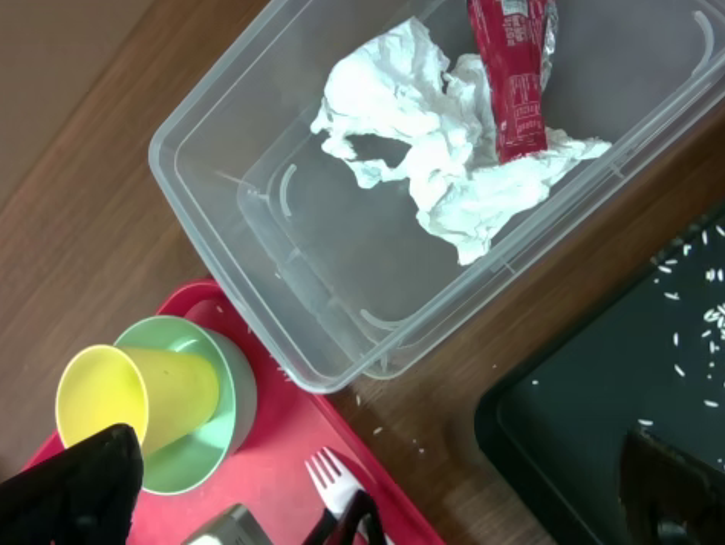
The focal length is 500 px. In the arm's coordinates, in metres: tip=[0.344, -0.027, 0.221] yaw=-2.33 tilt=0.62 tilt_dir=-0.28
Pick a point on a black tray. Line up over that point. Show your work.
Black tray: pixel (560, 412)
Spot straight below the gripper: (495, 364)
Error right in the image ~ 0.038 m
Error up in the image ~ -0.027 m
Image right, in the arm's axes = (cos(yaw), sin(yaw)) = (cos(-2.33), sin(-2.33)) = (-0.688, -0.725)
Image up, in the arm's axes = (-sin(yaw), cos(yaw)) = (0.725, -0.688)
Move = error right * image right + error up * image up = 0.038 * (-0.688, -0.725) + (-0.027) * (0.725, -0.688) = (-0.046, -0.009) m
Goal = tip + move = (0.344, -0.027) + (-0.046, -0.009) = (0.298, -0.036) m
Length of the move = sqrt((-0.046)**2 + (-0.009)**2) = 0.047 m
Lined up before moving (within 0.02 m)? 0.047 >= 0.02, so no
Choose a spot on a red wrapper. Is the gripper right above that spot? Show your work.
Red wrapper: pixel (510, 16)
Spot straight below the gripper: (495, 364)
Error right in the image ~ 0.017 m
Error up in the image ~ 0.210 m
Image right, in the arm's axes = (cos(yaw), sin(yaw)) = (cos(-2.33), sin(-2.33)) = (-0.688, -0.725)
Image up, in the arm's axes = (-sin(yaw), cos(yaw)) = (0.725, -0.688)
Move = error right * image right + error up * image up = 0.017 * (-0.688, -0.725) + 0.210 * (0.725, -0.688) = (0.141, -0.157) m
Goal = tip + move = (0.344, -0.027) + (0.141, -0.157) = (0.485, -0.184) m
Length of the move = sqrt(0.141**2 + (-0.157)**2) = 0.211 m
Lined up (within 0.02 m)? 0.211 >= 0.02, so no
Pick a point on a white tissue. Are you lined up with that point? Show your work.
White tissue: pixel (387, 101)
Spot straight below the gripper: (495, 364)
Error right in the image ~ -0.051 m
Error up in the image ~ 0.153 m
Image right, in the arm's axes = (cos(yaw), sin(yaw)) = (cos(-2.33), sin(-2.33)) = (-0.688, -0.725)
Image up, in the arm's axes = (-sin(yaw), cos(yaw)) = (0.725, -0.688)
Move = error right * image right + error up * image up = -0.051 * (-0.688, -0.725) + 0.153 * (0.725, -0.688) = (0.146, -0.068) m
Goal = tip + move = (0.344, -0.027) + (0.146, -0.068) = (0.490, -0.095) m
Length of the move = sqrt(0.146**2 + (-0.068)**2) = 0.161 m
Lined up (within 0.02 m)? 0.161 >= 0.02, so no
